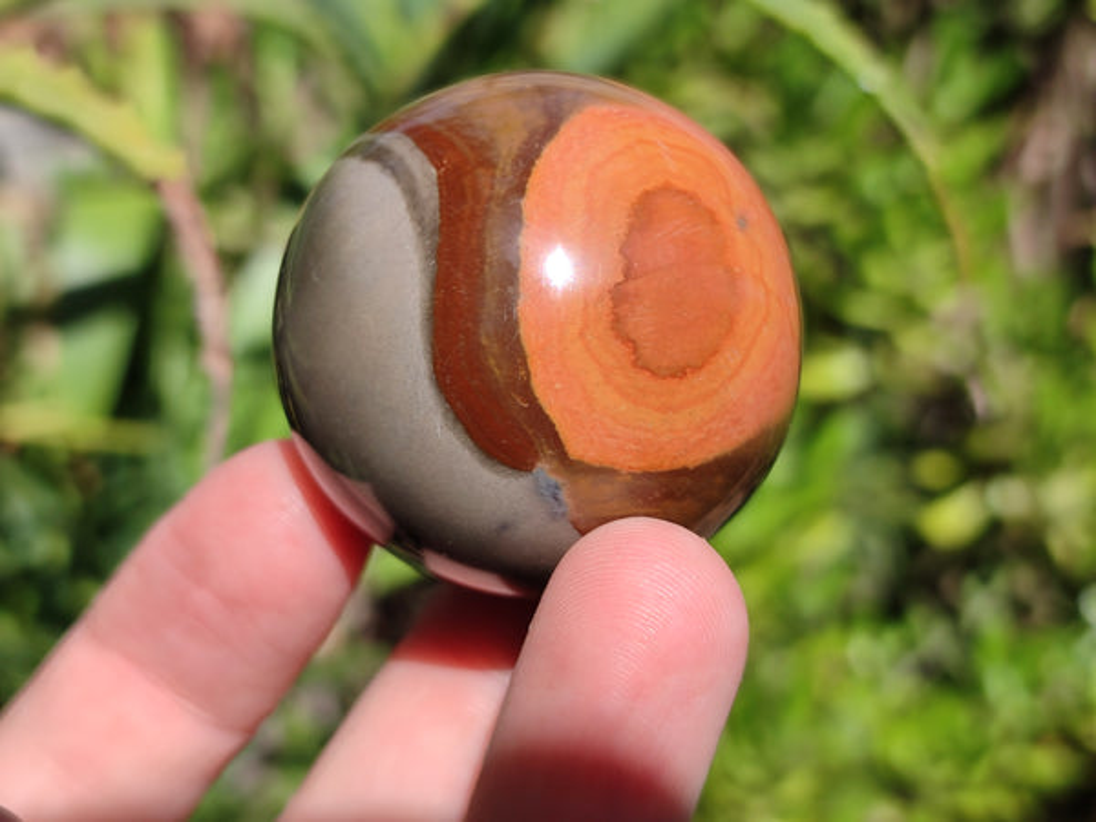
Q: Would the polished stone sphere at (534, 324) go between two walls 2.5 cm apart?
A. No B. Yes
A: A
Q: What's the depth of the polished stone sphere at (534, 324) in this frame?
A. 26.6 cm B. 8.3 cm C. 14.8 cm
A: C
